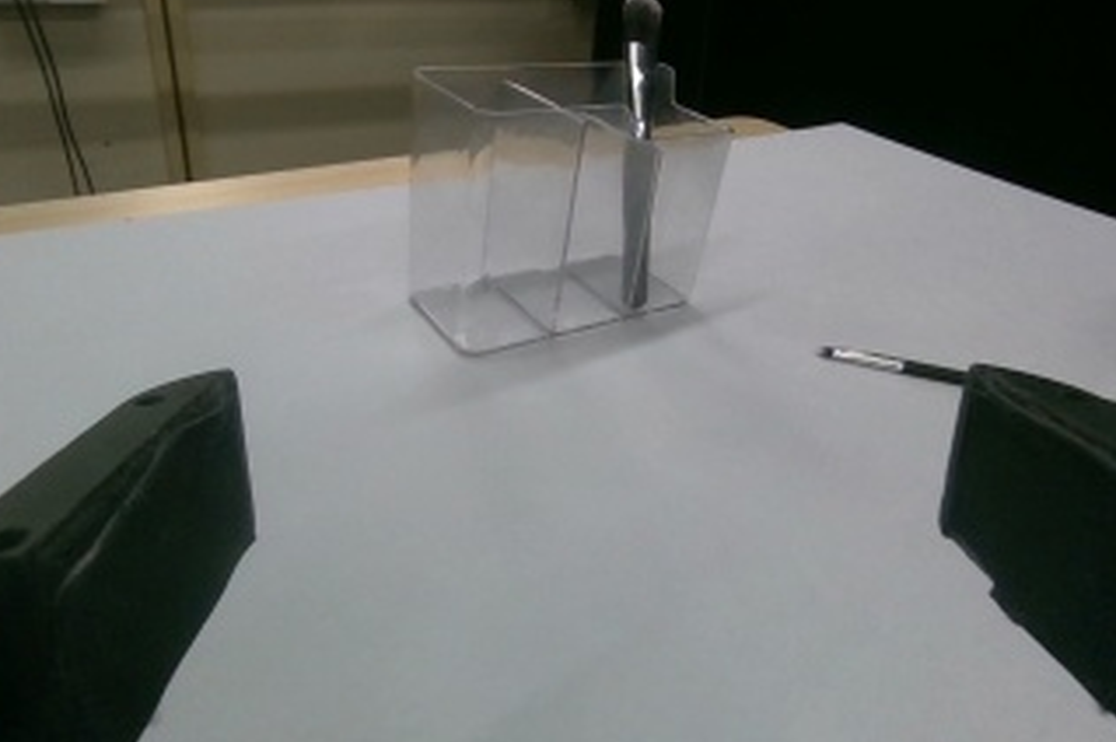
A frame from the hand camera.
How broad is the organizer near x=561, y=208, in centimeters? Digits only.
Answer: 13.2
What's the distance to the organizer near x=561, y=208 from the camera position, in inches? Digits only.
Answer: 11.5
